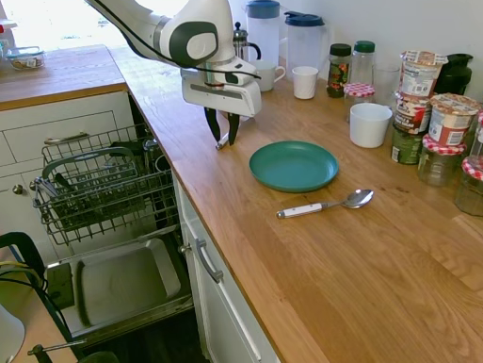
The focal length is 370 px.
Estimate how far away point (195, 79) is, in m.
0.833
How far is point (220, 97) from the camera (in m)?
0.825
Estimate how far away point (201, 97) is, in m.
0.855
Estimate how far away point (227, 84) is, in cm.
77.6
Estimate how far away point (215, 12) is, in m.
0.702
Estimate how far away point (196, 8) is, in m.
0.682
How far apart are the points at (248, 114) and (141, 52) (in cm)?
24.9
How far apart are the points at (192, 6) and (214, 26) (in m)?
0.052
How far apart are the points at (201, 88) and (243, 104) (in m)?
0.116
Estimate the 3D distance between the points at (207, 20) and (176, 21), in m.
0.062
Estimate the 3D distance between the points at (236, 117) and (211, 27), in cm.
22.0
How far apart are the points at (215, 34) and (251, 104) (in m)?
0.162
